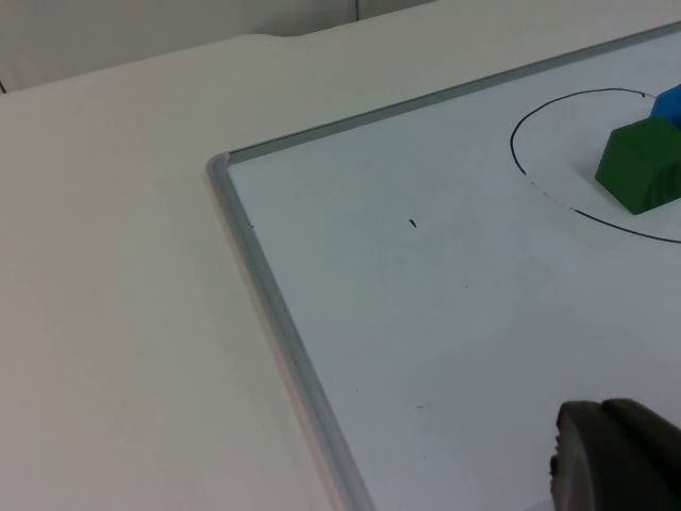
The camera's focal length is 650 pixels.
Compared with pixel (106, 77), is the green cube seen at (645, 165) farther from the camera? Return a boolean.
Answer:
False
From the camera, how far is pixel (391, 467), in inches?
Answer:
15.4 in
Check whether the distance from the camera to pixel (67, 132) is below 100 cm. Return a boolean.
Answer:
True
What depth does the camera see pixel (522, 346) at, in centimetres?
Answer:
44.3 cm
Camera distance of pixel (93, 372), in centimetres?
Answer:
44.6 cm
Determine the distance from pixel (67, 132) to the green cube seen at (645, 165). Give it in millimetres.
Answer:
507 mm
